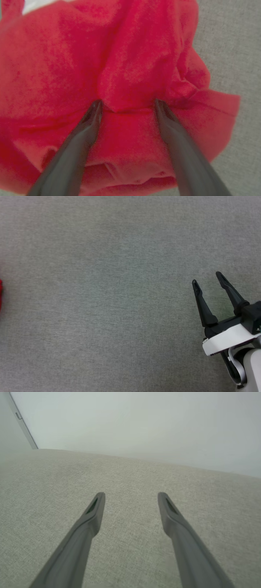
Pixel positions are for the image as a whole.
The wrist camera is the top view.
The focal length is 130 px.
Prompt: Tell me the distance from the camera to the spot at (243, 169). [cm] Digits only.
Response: 11.6

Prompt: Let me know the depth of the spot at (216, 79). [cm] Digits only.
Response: 12.5

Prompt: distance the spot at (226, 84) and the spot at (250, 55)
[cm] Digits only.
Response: 3.9

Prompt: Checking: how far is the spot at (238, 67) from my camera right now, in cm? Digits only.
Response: 12.4

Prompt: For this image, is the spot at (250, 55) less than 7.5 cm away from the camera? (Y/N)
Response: N

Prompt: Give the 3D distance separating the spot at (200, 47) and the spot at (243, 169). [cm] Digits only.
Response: 12.2

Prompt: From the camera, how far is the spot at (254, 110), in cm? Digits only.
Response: 11.8

